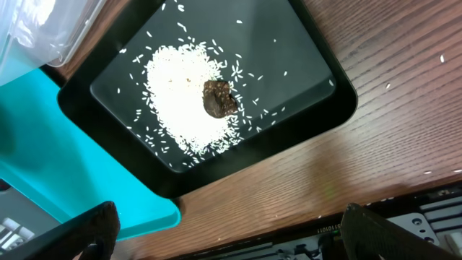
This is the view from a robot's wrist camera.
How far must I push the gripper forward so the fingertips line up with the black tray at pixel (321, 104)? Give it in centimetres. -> 15.7
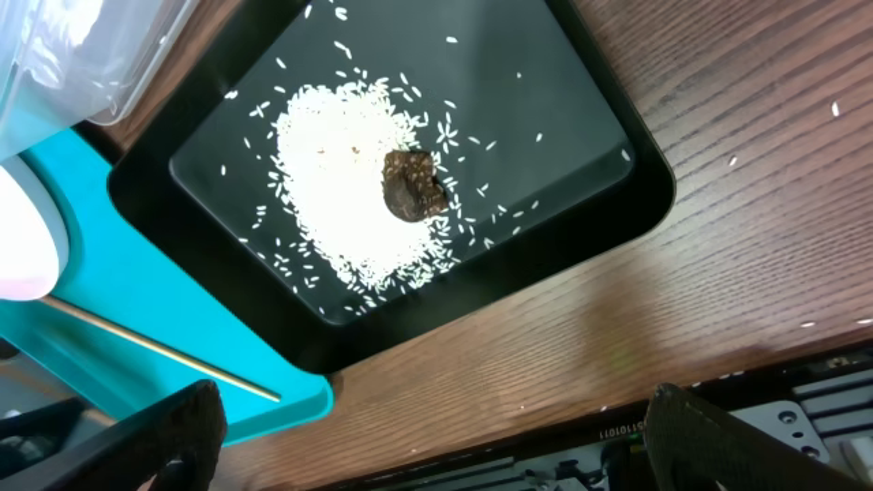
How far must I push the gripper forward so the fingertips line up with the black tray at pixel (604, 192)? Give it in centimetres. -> 15.8
